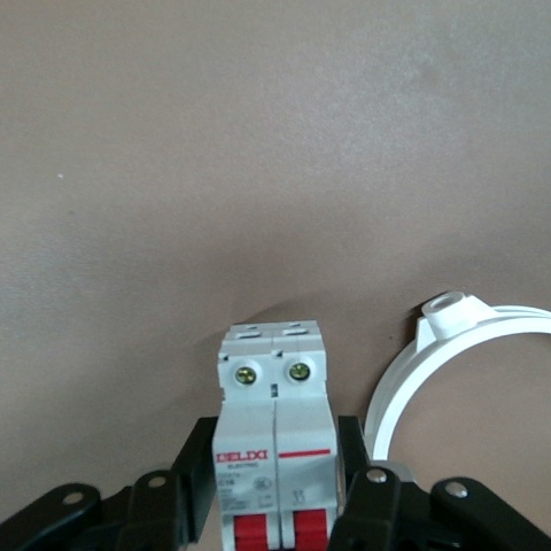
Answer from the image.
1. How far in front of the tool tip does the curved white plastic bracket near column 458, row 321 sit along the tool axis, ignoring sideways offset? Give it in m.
0.013 m
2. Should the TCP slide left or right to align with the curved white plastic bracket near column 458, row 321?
Right
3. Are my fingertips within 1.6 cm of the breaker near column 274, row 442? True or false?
False
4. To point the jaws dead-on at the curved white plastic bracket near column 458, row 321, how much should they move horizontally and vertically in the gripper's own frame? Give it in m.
Right 0.070 m, then up 0.041 m
